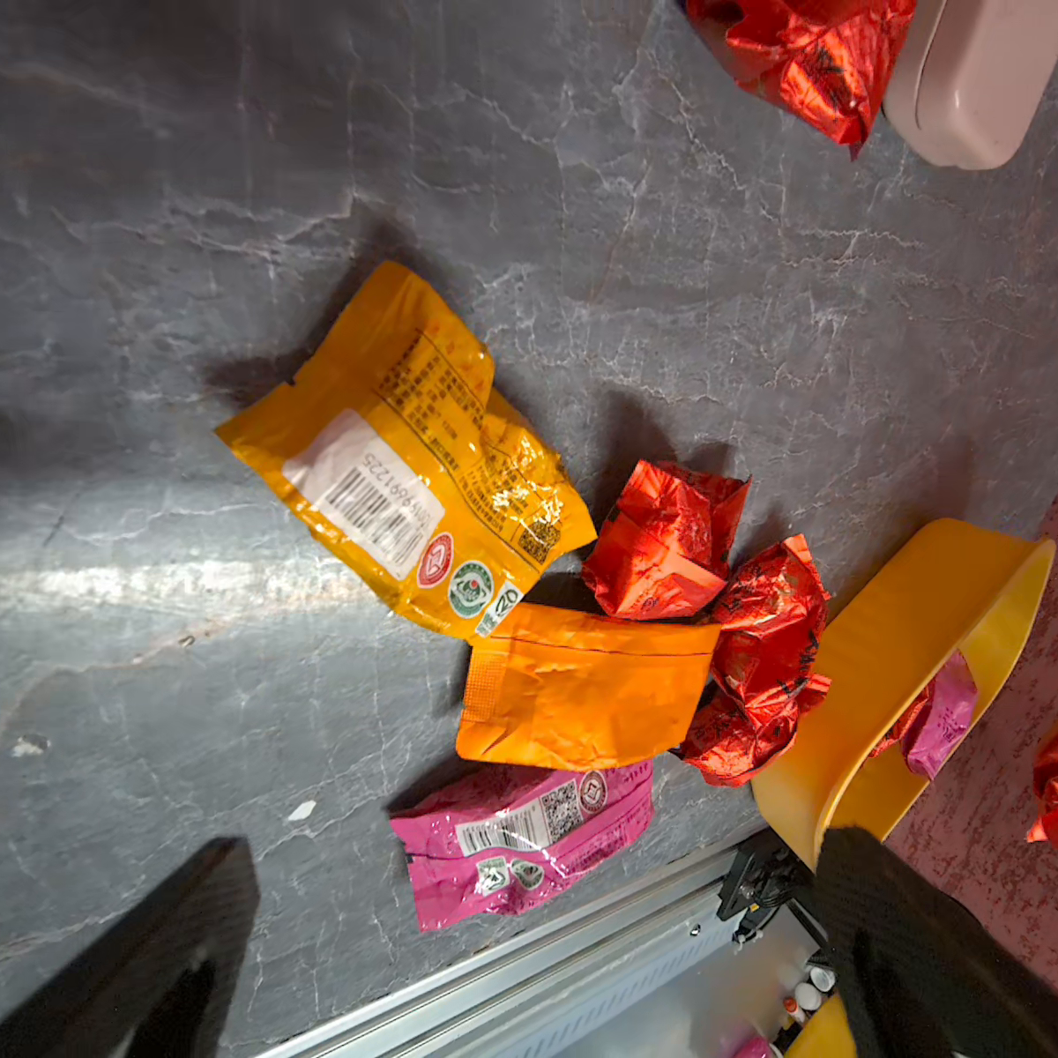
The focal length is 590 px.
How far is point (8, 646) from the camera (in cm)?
13.1
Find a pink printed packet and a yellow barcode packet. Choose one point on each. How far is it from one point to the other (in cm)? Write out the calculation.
Pink printed packet: at (511, 831), depth ≈ 21.6 cm
Yellow barcode packet: at (417, 475), depth ≈ 13.5 cm
Offset across the image ≈ 11.7 cm
Depth offset = 21.6 - 13.5 = 8.1 cm
Distance = sqrt(offset across the image^2 + depth offset^2) = sqrt(11.7^2 + 8.1^2) = 14.2 cm
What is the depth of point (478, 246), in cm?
15.7
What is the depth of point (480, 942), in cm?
29.1
